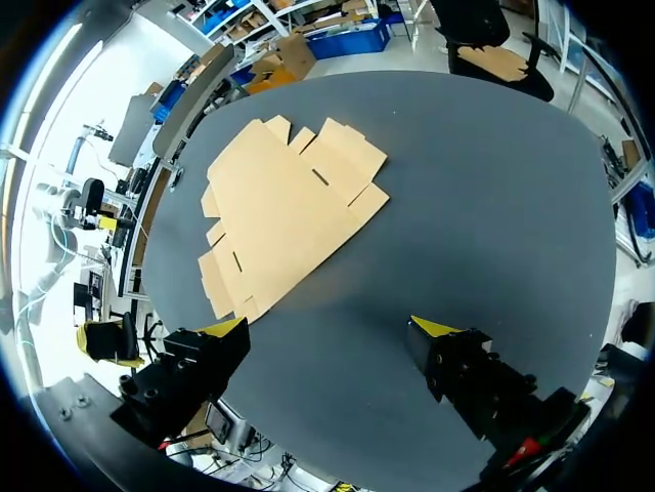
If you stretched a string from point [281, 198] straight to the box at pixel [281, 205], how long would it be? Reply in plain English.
My estimate is 13 mm.
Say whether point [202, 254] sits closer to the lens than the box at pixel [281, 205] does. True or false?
false
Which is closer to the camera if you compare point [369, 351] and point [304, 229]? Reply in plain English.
Point [369, 351] is closer.
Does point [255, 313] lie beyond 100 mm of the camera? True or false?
true
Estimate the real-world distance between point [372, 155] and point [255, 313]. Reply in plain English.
They're about 280 mm apart.
